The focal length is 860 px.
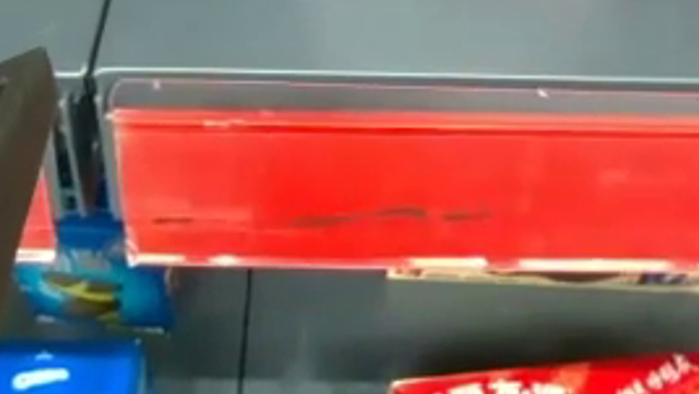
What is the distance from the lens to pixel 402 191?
7.93 inches

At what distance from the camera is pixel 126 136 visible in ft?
0.632

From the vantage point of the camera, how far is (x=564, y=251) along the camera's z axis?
0.694 ft

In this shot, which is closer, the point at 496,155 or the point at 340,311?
the point at 496,155

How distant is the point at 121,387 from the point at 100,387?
0.034 feet

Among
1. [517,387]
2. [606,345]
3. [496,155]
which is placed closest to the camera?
[496,155]

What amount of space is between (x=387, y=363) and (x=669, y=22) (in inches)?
15.15

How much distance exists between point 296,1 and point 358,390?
38.2 cm

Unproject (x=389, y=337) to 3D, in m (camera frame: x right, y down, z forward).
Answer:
(0.026, 0.090, 0.564)

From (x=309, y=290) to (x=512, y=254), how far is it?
379 millimetres

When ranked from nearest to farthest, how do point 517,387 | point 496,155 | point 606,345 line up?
1. point 496,155
2. point 517,387
3. point 606,345

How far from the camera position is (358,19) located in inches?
7.98

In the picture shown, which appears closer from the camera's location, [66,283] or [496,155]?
[496,155]

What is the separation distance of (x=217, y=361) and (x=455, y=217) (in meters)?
0.379

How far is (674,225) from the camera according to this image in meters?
0.207

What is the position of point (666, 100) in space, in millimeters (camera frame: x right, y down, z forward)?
(71, -22, 191)

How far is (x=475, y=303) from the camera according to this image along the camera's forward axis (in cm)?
57.2

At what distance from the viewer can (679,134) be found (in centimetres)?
19.2

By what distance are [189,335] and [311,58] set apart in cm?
39.7

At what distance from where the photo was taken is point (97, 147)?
0.671 feet

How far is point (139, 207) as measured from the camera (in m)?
0.202

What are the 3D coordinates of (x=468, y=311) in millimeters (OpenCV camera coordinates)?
(77, 74, 571)

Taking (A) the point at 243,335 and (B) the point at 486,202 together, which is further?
(A) the point at 243,335
